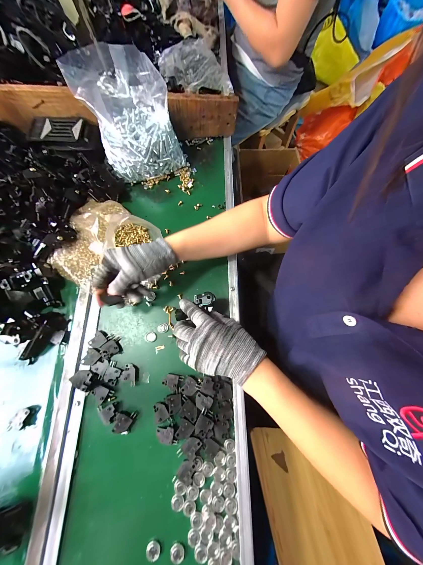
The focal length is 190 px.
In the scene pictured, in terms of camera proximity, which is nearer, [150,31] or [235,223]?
[235,223]

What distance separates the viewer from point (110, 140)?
1.188ft

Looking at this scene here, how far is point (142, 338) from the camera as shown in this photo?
13.46 inches

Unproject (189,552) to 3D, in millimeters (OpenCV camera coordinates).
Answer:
(-31, 374, 259)

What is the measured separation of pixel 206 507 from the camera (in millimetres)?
271

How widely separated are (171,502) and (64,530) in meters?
0.149

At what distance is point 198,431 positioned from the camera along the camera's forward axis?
289 mm

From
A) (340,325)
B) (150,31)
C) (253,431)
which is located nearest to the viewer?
(340,325)

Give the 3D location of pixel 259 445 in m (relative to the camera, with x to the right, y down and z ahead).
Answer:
(0.126, 0.423, 0.486)

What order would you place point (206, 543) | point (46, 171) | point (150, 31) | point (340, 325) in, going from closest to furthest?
point (340, 325) < point (206, 543) < point (46, 171) < point (150, 31)

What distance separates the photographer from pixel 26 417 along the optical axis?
0.294 meters

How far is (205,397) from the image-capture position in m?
0.305

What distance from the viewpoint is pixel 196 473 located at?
0.918 feet

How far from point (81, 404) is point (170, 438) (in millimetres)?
156

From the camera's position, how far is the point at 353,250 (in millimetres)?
184

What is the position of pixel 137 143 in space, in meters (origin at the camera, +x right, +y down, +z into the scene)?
(-0.138, -0.260, 0.349)

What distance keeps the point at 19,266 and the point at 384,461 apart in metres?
0.573

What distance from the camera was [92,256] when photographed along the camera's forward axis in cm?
36.8

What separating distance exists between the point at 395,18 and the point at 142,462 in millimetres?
3011

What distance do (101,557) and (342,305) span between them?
1.497 feet

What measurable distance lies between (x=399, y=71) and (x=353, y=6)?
119.4 cm

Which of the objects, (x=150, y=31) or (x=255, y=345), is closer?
(x=255, y=345)

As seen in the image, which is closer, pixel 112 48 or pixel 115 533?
pixel 115 533
